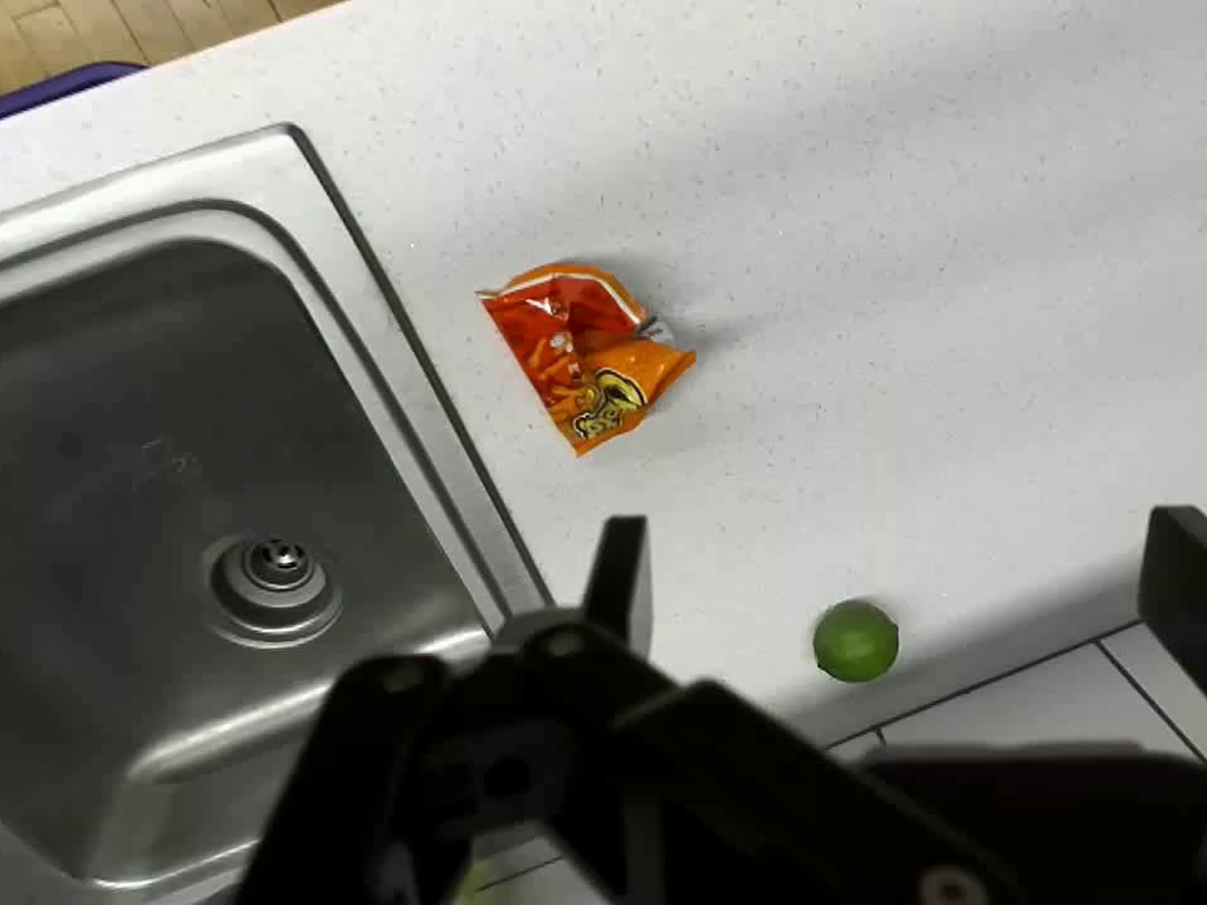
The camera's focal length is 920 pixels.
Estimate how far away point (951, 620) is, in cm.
74.0
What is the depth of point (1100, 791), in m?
0.09
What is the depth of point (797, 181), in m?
0.56
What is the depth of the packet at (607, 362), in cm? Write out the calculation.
Real size: about 10.4 cm
Endpoints: (548, 264), (642, 418)
Size in the image = sqrt((642 - 548)^2 + (418 - 264)^2) = 180 px
Depth = focal length * real size / size in the image = 920 * 10.4 / 180 = 53.2 cm
